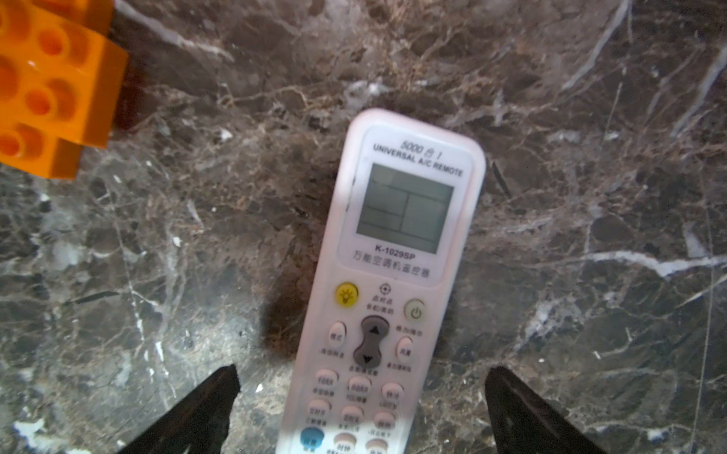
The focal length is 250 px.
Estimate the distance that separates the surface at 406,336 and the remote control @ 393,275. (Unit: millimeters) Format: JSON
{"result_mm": 23}
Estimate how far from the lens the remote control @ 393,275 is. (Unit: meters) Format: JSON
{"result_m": 0.091}
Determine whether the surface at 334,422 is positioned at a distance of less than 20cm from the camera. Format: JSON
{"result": true}
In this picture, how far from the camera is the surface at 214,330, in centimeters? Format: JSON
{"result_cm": 11.0}
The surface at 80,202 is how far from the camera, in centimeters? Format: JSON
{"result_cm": 9.9}
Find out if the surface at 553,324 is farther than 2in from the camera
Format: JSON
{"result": true}
